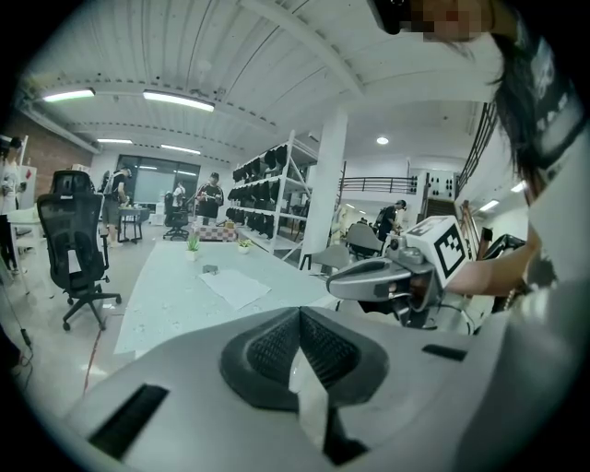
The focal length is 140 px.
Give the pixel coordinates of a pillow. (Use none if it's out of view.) none
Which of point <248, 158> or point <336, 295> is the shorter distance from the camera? The closer one is point <336, 295>.
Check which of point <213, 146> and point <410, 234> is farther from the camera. Point <213, 146> sits farther back.
